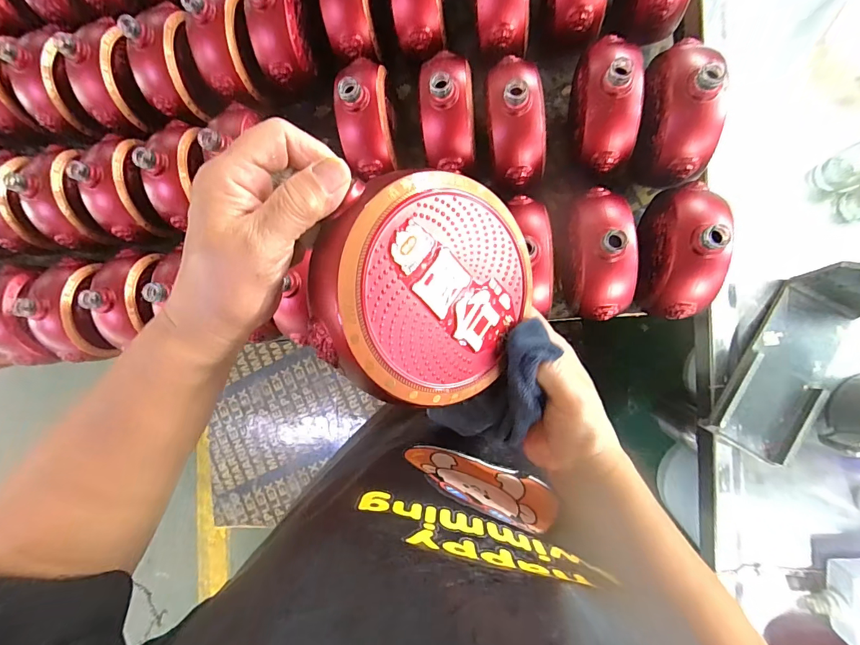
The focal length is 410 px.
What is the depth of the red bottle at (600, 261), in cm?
42.6
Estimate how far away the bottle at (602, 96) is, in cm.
43.9
